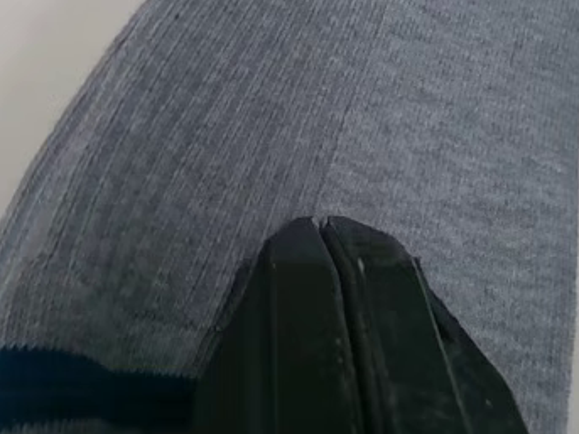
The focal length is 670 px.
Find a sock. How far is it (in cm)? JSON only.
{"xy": [362, 39], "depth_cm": 11.2}
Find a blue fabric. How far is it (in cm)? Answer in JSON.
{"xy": [2, 390], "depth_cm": 7.0}
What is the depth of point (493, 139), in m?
0.109
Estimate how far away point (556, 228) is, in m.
0.105
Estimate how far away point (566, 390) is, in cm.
9.8
